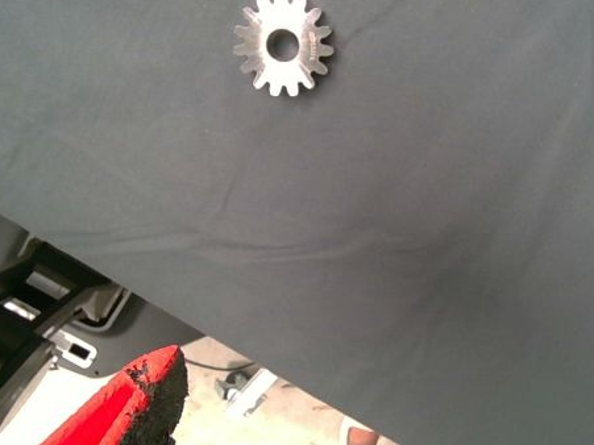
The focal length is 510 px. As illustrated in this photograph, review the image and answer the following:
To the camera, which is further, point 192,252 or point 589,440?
point 589,440

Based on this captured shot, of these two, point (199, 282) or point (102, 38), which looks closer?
point (102, 38)

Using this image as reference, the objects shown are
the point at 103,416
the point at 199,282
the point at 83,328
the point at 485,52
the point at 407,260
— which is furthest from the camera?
the point at 83,328

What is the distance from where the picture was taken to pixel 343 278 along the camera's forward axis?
0.33 meters

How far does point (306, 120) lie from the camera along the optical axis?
0.959 feet

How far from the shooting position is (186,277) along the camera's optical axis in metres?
0.34

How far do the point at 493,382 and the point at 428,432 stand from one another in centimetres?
6.6

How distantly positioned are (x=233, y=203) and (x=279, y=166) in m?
0.04

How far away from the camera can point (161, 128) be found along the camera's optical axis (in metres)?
0.30

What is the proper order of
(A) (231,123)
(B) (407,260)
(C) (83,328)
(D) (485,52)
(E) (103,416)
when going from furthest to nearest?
(C) (83,328)
(B) (407,260)
(A) (231,123)
(D) (485,52)
(E) (103,416)

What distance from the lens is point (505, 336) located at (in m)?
0.34

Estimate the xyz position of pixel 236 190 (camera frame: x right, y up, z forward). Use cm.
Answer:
(-3.6, 2.0, 31.5)

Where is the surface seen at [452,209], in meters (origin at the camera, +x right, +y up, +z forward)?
(0.096, 0.008, 0.305)

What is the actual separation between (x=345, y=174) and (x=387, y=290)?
0.280 feet

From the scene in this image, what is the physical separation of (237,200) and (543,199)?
7.39 inches

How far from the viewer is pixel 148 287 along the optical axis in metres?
0.35

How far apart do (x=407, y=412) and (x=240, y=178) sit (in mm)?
215

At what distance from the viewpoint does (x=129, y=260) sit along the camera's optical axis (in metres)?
0.34

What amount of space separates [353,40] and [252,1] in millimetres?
57

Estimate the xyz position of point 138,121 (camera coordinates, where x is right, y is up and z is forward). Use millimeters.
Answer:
(-91, 58, 303)

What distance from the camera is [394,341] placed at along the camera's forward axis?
34.8 centimetres

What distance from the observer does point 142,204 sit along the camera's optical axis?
32.5cm

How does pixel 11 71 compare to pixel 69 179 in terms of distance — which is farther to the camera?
pixel 69 179
